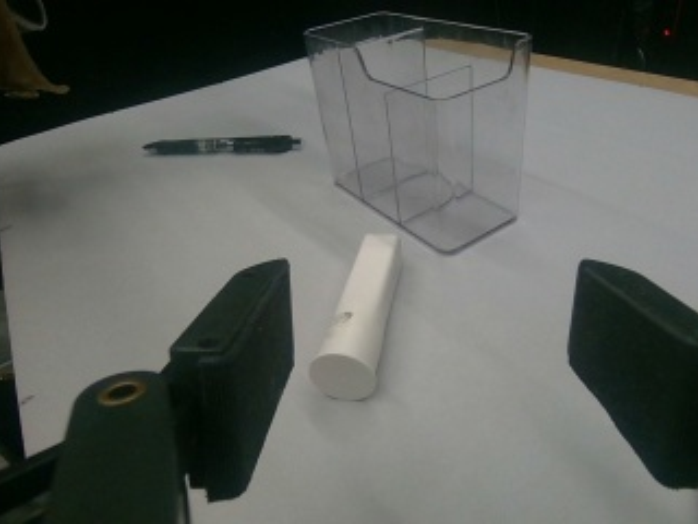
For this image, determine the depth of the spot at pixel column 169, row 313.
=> 10.0 in
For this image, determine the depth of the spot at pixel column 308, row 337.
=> 8.8 in
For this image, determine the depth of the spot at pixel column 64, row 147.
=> 18.7 in
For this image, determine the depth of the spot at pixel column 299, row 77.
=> 22.5 in
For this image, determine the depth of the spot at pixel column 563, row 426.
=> 6.5 in
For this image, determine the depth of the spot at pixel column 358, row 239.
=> 11.1 in
